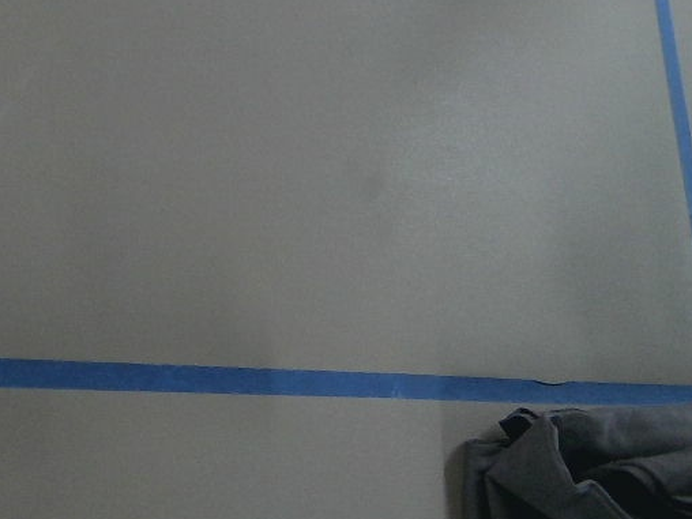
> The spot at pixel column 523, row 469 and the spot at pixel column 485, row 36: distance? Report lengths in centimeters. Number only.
20.7
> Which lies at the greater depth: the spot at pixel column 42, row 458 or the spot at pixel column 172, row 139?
spot at pixel column 172, row 139
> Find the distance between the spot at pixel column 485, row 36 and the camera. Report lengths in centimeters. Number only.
31.8
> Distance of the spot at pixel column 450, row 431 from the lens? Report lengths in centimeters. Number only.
26.2
